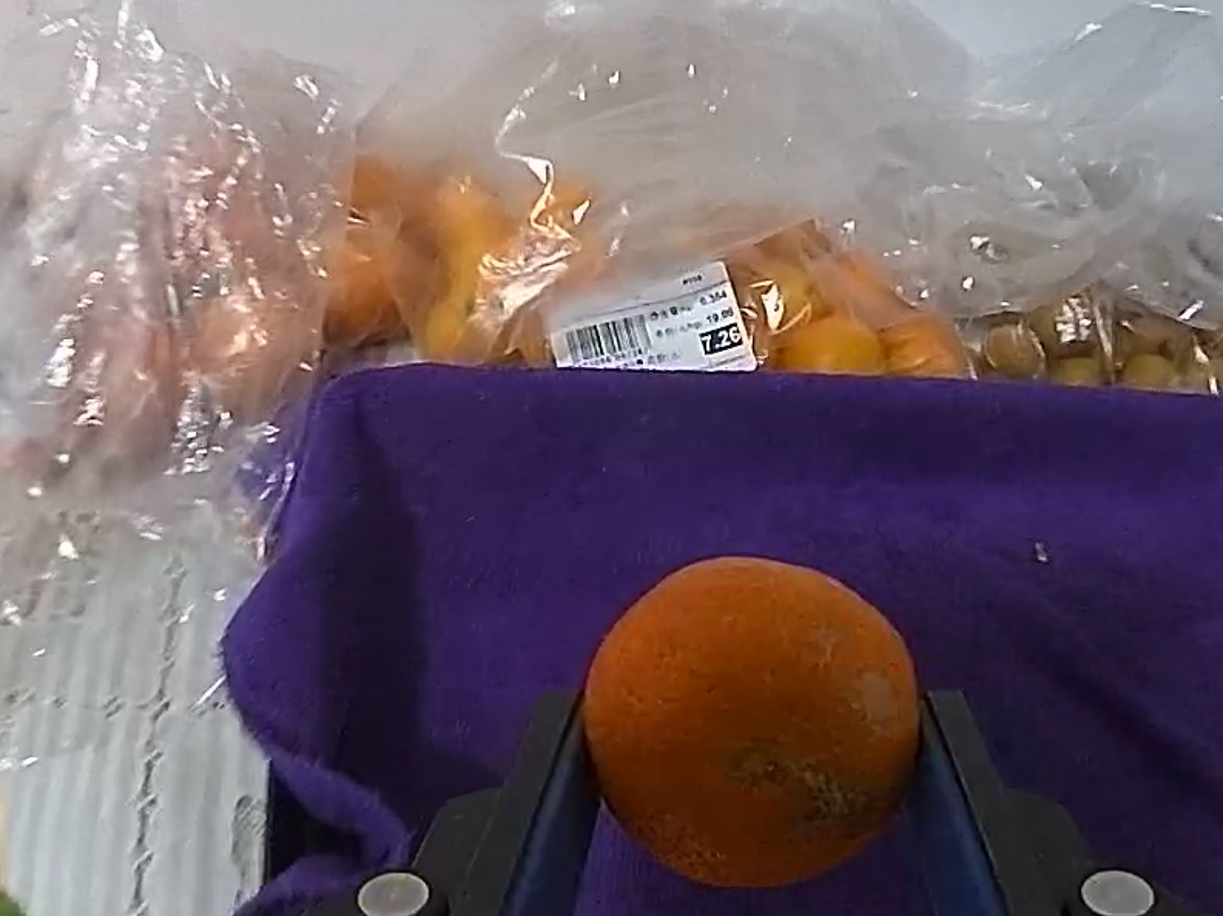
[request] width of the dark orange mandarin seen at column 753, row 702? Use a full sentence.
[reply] A gripper closing on the dark orange mandarin seen at column 753, row 702 needs an opening of about 3.9 cm.
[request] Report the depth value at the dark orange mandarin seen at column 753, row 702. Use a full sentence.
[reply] The z-distance from the camera to the dark orange mandarin seen at column 753, row 702 is 10.1 cm.
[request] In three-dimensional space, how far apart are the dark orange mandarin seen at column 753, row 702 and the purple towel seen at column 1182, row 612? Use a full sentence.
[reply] A string stretched from the dark orange mandarin seen at column 753, row 702 to the purple towel seen at column 1182, row 612 would measure 21.6 cm.
